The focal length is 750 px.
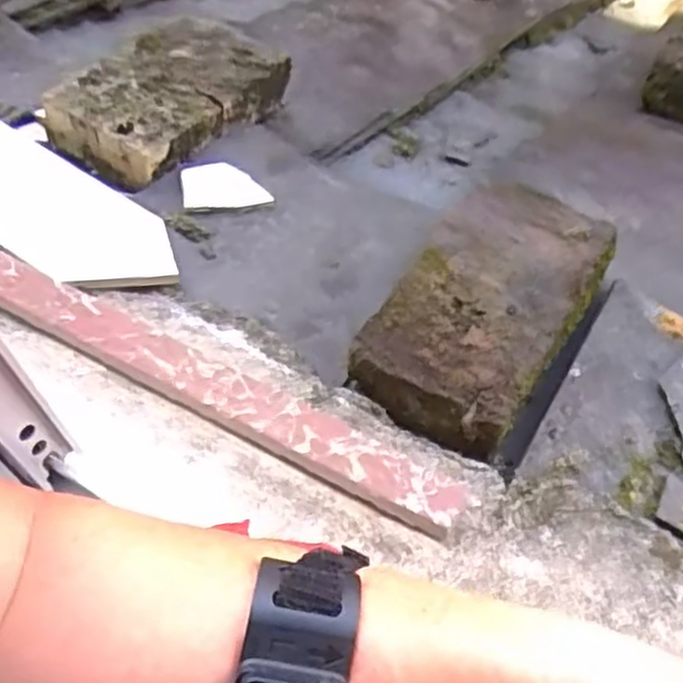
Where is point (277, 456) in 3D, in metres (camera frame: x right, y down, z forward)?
(-0.037, 0.068, 0.434)

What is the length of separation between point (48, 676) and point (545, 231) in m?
0.439

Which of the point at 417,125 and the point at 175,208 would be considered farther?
the point at 417,125

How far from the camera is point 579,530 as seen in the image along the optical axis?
0.424 meters

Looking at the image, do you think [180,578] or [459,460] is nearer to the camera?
[180,578]

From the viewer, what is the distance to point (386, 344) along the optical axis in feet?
1.554

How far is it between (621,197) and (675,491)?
0.365 meters

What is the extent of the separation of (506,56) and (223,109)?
1.996 ft

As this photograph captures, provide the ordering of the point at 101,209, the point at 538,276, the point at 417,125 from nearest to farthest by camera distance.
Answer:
the point at 538,276 < the point at 101,209 < the point at 417,125

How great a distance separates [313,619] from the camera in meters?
0.233

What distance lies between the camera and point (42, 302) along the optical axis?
1.641ft

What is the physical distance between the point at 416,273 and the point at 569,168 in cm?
34.3

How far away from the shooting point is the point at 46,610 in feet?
0.783

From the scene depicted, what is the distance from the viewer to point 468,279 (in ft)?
1.684

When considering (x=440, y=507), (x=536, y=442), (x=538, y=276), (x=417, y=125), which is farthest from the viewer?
(x=417, y=125)

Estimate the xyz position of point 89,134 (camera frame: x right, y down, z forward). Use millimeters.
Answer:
(-210, -171, 647)

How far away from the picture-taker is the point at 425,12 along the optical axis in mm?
1081

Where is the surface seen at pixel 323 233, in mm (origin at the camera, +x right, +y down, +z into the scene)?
(-15, -91, 641)

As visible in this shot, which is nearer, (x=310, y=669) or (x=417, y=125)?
(x=310, y=669)

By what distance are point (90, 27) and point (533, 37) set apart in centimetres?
65.6

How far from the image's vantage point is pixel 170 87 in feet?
2.235

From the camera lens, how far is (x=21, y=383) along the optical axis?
12.56 inches

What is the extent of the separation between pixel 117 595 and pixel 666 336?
458 mm
